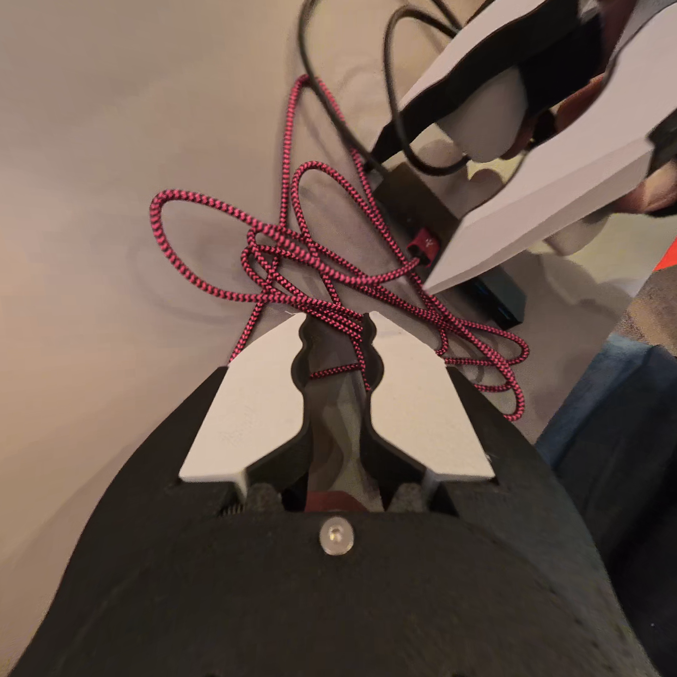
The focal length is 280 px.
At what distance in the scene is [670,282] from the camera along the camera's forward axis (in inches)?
53.26

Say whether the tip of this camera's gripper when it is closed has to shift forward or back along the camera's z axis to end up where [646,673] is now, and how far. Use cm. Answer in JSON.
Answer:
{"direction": "back", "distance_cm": 10.4}

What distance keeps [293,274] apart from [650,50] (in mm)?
133

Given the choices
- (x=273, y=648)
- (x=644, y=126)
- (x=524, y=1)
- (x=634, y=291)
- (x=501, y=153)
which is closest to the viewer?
(x=273, y=648)

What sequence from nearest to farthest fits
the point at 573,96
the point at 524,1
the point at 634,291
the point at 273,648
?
the point at 273,648, the point at 524,1, the point at 573,96, the point at 634,291

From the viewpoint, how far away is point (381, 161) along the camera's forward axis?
0.500ft

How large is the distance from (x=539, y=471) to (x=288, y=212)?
0.472ft

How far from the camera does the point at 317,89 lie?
0.150 meters

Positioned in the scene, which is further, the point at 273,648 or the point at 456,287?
the point at 456,287

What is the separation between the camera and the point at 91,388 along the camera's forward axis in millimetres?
119

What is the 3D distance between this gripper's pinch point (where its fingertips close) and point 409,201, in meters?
0.073

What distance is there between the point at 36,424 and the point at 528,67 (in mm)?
250

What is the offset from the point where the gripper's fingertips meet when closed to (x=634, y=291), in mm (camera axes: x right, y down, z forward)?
(223, -25, 72)

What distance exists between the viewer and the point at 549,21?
10.3 centimetres

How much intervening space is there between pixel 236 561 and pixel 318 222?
144 mm

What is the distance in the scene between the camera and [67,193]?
4.76 inches

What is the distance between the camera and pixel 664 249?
0.227 m

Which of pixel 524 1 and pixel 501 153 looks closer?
pixel 524 1

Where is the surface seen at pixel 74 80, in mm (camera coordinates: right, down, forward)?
(-115, -112, 124)

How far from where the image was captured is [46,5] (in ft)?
0.401

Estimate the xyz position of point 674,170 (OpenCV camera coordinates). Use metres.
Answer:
(0.123, -0.061, 0.104)

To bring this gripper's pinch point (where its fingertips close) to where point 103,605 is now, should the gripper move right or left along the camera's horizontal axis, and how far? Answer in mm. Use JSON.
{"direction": "left", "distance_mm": 35}

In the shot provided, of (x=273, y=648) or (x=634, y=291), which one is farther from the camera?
(x=634, y=291)

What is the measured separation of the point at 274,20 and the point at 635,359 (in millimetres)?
365

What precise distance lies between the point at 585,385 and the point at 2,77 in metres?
0.395

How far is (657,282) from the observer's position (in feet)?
4.345

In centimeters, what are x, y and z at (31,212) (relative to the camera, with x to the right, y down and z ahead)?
(-12.7, -5.2, 11.7)
